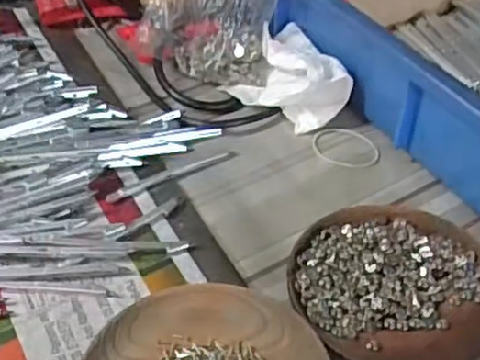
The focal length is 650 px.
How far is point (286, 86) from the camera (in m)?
0.45
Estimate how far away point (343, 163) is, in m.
0.45
